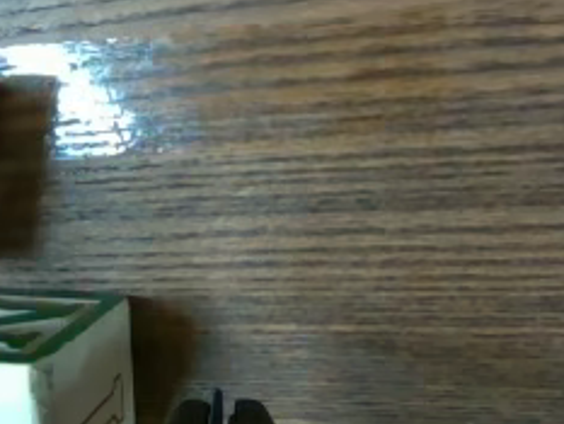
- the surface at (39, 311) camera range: 0.115 m
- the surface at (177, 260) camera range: 0.119 m
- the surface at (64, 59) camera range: 0.116 m
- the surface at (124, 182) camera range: 0.118 m
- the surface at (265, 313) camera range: 0.118 m
